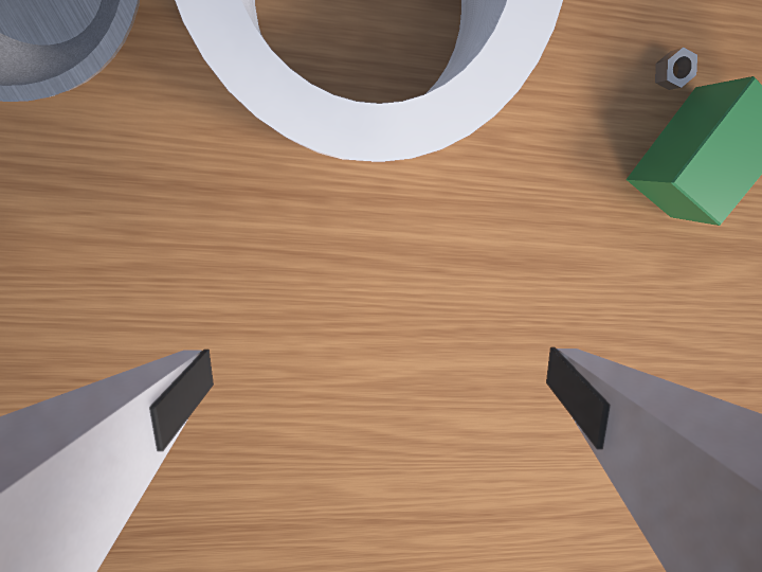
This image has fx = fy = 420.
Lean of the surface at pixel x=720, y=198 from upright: 90°
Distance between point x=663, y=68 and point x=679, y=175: 5 cm
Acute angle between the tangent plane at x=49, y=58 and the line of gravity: 43°
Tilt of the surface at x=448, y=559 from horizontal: 0°
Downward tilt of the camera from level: 72°
